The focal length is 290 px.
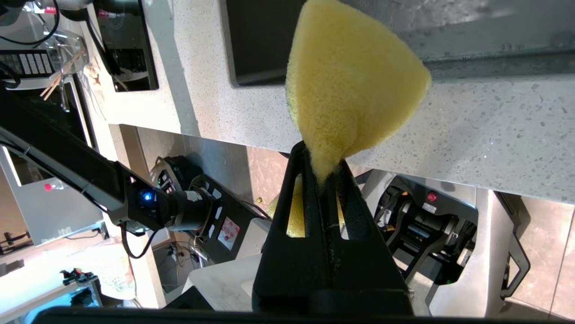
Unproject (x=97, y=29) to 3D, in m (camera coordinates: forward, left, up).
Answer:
(0.839, 0.558, 0.394)

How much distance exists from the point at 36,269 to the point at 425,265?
11.128 feet

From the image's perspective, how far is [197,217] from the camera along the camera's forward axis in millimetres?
624

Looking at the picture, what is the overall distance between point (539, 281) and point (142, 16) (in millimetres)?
1466

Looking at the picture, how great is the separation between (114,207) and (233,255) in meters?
0.243

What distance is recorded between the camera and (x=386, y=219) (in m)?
1.103

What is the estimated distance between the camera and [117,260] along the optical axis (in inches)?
57.23

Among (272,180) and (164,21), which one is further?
(272,180)

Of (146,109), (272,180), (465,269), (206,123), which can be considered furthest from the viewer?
(272,180)

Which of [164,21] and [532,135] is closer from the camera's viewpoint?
[532,135]

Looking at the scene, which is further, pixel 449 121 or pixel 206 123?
pixel 206 123

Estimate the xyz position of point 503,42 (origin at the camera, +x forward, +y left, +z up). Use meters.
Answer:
(0.384, -0.292, 0.164)

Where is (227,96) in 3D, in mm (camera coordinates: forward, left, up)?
(514, 107, 120)

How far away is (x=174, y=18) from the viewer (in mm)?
567

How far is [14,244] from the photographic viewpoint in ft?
8.601

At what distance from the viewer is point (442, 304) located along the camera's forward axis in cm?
99.6

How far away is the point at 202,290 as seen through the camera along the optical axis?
0.311m

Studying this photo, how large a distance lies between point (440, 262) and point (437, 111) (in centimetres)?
97.8

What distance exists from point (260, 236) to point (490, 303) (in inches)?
32.34

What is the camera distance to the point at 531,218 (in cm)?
97.2

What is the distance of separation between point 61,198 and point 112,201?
1380mm

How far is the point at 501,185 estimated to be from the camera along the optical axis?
0.853ft

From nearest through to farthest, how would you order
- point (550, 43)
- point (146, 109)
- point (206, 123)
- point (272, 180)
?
point (550, 43) → point (206, 123) → point (146, 109) → point (272, 180)
